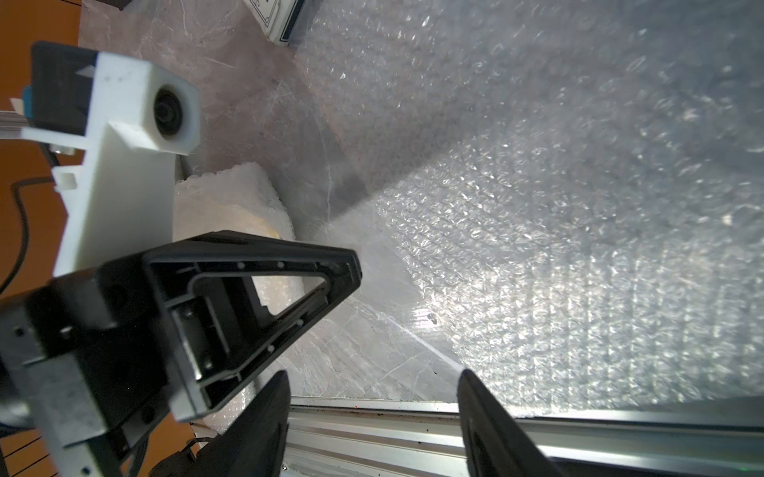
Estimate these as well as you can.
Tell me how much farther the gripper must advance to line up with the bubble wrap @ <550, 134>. About 8.7 cm.
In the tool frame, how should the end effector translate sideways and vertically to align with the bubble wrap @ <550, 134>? 9.2 cm right / 6.8 cm up.
